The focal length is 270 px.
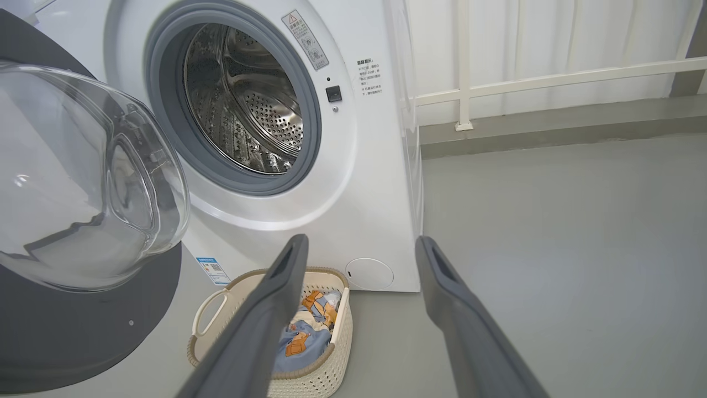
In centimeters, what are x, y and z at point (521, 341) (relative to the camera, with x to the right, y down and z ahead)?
(30.6, 26.0, 48.9)

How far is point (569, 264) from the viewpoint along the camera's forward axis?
0.604m

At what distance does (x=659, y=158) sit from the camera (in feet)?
2.794

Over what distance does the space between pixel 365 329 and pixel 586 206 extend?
2.292 feet

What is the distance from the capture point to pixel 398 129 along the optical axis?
1.346 ft

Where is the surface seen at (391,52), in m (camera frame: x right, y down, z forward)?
(0.051, -0.197, 0.364)

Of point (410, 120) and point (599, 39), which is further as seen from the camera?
point (599, 39)

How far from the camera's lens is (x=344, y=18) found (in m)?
0.343

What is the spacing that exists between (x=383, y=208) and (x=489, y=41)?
948 mm

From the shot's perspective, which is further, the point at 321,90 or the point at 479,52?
the point at 479,52

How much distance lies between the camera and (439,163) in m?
1.167

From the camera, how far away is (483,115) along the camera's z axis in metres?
1.235

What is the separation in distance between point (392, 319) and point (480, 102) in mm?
1038

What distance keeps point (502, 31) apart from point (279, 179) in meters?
1.036

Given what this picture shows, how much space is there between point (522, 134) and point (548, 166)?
0.186 m

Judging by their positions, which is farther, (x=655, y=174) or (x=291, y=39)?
(x=655, y=174)

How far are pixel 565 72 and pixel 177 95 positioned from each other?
4.255 feet

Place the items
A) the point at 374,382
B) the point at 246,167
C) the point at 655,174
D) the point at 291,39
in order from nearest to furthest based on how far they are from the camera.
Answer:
the point at 291,39 → the point at 374,382 → the point at 246,167 → the point at 655,174

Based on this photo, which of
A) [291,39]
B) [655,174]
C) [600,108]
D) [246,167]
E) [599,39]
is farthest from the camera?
[600,108]

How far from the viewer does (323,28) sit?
14.35 inches

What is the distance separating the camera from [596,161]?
0.929 meters

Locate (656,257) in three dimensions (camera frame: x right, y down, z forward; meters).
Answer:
(0.659, 0.127, 0.561)

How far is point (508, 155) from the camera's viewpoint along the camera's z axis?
1.101 metres
